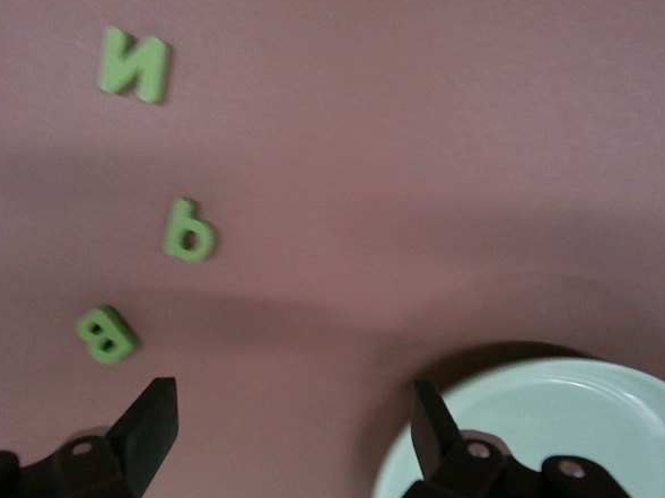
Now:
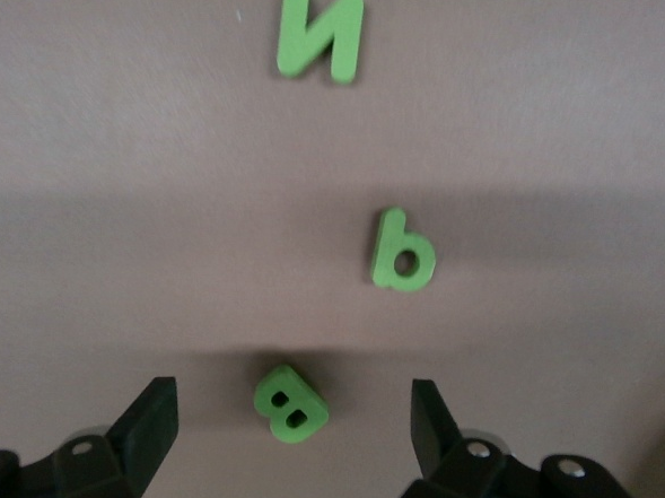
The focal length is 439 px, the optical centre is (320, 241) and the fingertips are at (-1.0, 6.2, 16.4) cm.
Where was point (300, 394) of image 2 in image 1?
[113, 328]
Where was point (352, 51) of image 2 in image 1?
[156, 81]
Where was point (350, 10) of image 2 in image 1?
[153, 52]
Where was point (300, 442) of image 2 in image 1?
[115, 364]
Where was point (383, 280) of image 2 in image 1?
[172, 252]
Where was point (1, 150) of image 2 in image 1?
out of view
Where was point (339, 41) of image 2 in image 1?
[145, 73]
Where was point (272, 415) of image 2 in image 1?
[90, 340]
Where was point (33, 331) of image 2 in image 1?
out of view
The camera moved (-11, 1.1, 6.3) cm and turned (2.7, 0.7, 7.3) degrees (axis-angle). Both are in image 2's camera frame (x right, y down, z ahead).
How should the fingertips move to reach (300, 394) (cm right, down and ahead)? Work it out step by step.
In image 1: (113, 328)
Lens distortion: small
Corrected for the turn = (113, 328) rotated by (-2.7, -0.7, -7.3) degrees = (118, 377)
Parallax in x = 118 - 300 = -182 px
Pixels from centre = 118 - 320 = -202 px
Depth = (focal length · move right - pixels from centre · move ahead) / parallax = (439 · (-11) - (-202) · 6.3) / (-182) = (-4829 - (-1272.6)) / (-182) = -3556.4 / (-182) = 19.5 cm
Right of the camera = (x - centre x) · depth / focal length = (300 - 320) · 19.5 / 439 = -0.9 cm
Down from the camera = (y - centre y) · depth / focal length = (394 - 241) · 19.5 / 439 = 6.8 cm
From the fingertips = (right, down, depth) - fingertips = (-0.9, 6.8, 19.5) - (-1.0, 6.2, 16.4) = (0.1, 0.6, 3.1) cm
Between the fingers? no
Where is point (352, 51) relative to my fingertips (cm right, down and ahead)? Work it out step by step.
In image 1: (156, 81)
Lens distortion: small
Corrected for the turn = (156, 81) rotated by (-2.7, -0.7, -7.3) degrees = (135, 125)
Parallax in x = 135 - 352 = -217 px
Pixels from centre = 135 - 320 = -185 px
Depth = (focal length · move right - pixels from centre · move ahead) / parallax = (439 · (-11) - (-185) · 6.3) / (-217) = (-4829 - (-1165.5)) / (-217) = -3663.5 / (-217) = 16.9 cm
Right of the camera = (x - centre x) · depth / focal length = (352 - 320) · 16.9 / 439 = 1.2 cm
Down from the camera = (y - centre y) · depth / focal length = (51 - 241) · 16.9 / 439 = -7.3 cm
From the fingertips = (right, down, depth) - fingertips = (1.2, -7.3, 16.9) - (-1.0, 6.2, 16.4) = (2.2, -13.5, 0.5) cm
Between the fingers? no
